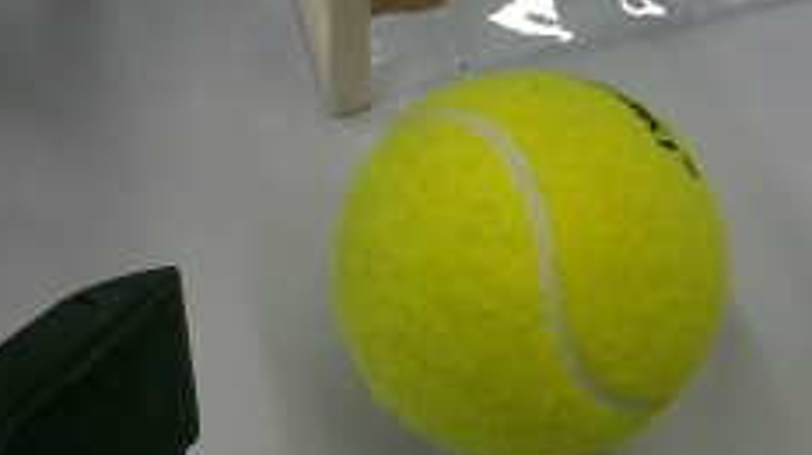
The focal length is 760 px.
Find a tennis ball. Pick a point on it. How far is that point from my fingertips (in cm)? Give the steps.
Where the fingertips would meet: at (555, 291), depth ≈ 11.2 cm
Tennis ball: at (530, 257), depth ≈ 10.4 cm
Ahead = object depth - fingertip depth = 10.4 - 11.2 = -0.8 cm
Right of the fingertips ≈ -0.4 cm
Down from the fingertips ≈ -0.5 cm
Straight-line distance = √(ahead² + right² + down²) = √((-0.8)² + (-0.4)² + (-0.5)²) = 1.0 cm
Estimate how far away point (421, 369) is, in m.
0.112
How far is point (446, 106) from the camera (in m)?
0.119
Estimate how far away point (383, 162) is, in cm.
12.1
